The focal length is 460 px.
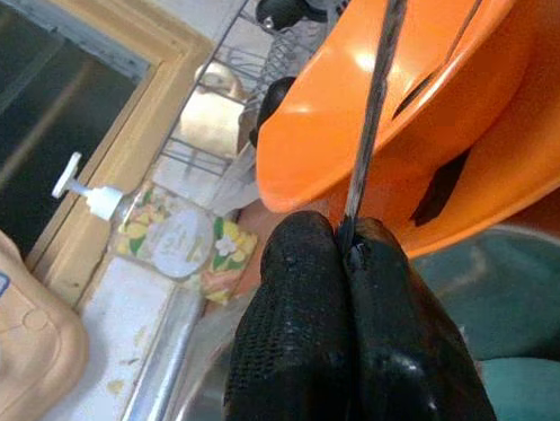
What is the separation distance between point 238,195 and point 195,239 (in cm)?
9.8

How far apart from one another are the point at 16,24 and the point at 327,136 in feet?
2.003

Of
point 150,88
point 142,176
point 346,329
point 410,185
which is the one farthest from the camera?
point 150,88

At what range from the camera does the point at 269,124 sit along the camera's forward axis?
0.984 ft

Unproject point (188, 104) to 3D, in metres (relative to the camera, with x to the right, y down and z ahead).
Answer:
(-0.105, -0.122, 0.530)

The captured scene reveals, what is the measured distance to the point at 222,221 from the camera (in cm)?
44.2

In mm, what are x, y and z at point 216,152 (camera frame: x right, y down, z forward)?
(-74, -68, 545)

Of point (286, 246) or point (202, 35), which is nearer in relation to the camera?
point (286, 246)

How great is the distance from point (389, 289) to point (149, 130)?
0.596 m

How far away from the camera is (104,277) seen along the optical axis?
19.91 inches

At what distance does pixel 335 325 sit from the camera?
0.062m

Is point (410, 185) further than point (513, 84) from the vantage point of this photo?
Yes

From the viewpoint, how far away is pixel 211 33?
741 millimetres

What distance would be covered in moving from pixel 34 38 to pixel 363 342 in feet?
2.508

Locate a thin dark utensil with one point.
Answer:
(378, 97)

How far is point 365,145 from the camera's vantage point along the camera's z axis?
0.079 meters

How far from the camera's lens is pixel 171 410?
410 millimetres

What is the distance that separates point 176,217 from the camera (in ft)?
1.381
